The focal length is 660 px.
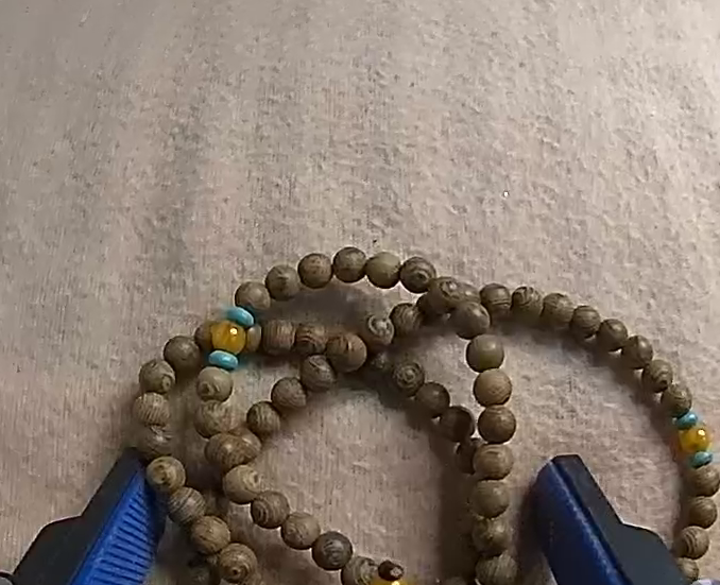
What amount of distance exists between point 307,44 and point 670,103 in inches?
3.72

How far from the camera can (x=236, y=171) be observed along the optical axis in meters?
0.137

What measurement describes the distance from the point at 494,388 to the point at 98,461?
0.243 ft

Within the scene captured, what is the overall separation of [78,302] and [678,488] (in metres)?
0.126

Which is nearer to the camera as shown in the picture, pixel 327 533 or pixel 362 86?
pixel 327 533

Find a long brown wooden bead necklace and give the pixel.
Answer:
(345,475)

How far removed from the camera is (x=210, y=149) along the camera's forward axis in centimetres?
13.9

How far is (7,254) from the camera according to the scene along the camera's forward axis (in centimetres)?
12.7

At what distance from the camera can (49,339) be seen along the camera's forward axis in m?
0.121

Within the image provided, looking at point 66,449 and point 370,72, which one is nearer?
point 66,449

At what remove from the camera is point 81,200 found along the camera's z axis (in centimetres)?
13.2

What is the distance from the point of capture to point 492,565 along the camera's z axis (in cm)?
10.6

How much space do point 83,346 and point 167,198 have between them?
3.6 centimetres

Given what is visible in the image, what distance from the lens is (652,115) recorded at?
150mm

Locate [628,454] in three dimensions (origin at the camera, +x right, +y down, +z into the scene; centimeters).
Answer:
(5.3, 3.2, 11.8)

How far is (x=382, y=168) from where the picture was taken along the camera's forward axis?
13.9 cm

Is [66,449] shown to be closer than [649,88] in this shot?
Yes

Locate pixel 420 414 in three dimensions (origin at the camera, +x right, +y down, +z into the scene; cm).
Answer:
(1.1, 2.2, 11.9)
